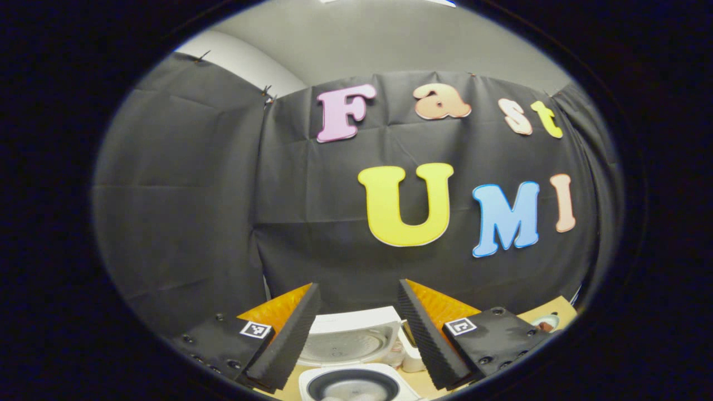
The camera is separated from the spot at pixel (359, 135) by 70.0 cm.
The distance from the camera to the spot at pixel (240, 220) is 64.4 cm.
Of the spot at pixel (323, 73) and the spot at pixel (430, 239), nearest the camera position is the spot at pixel (430, 239).
The depth of the spot at pixel (235, 265) is 56.7 cm.
The spot at pixel (406, 190) lies at roughly 63.8 cm from the camera.
The camera's distance to the spot at pixel (410, 277) comes out to 58.7 cm.
The Euclidean distance from the spot at pixel (323, 73) to the spot at pixel (240, 220) measures 218.8 cm.
